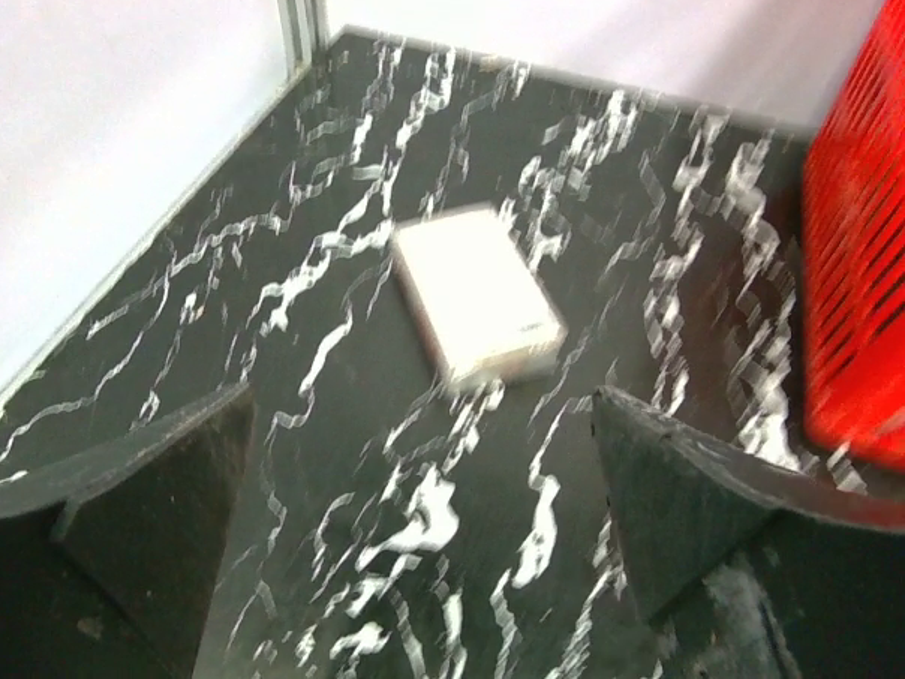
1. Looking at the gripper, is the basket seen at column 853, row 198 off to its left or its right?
Right
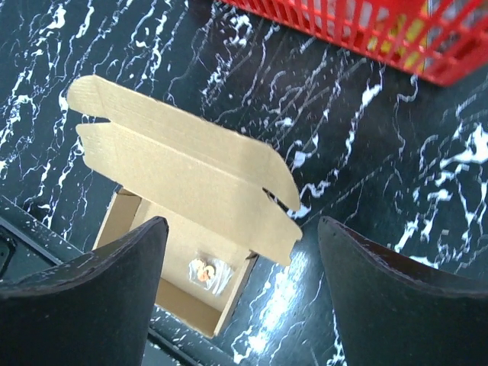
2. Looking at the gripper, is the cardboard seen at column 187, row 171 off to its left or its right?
Left
